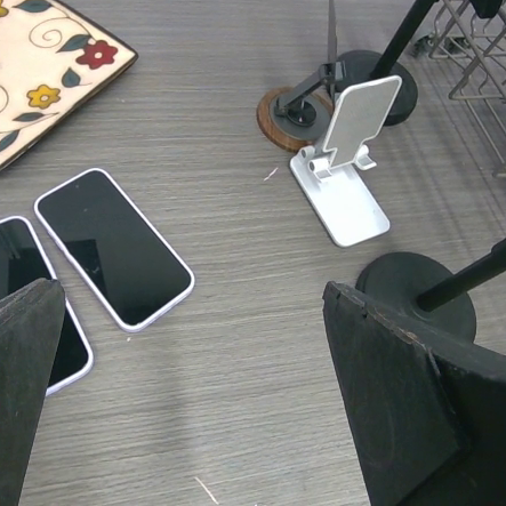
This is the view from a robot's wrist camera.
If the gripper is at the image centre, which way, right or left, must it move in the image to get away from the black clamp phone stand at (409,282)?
Left.
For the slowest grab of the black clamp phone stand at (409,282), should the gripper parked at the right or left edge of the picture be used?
Left.
